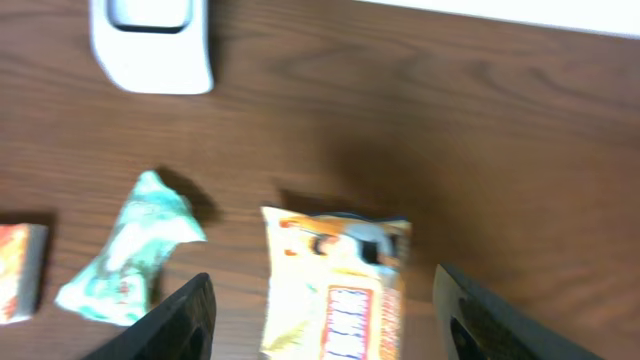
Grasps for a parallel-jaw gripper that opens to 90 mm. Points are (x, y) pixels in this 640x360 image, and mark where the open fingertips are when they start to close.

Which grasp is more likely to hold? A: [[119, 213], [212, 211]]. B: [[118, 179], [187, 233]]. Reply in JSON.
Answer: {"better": "A", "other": "finger_hits_object"}

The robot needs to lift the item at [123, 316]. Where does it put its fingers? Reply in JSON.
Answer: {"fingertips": [[104, 242], [169, 283]]}

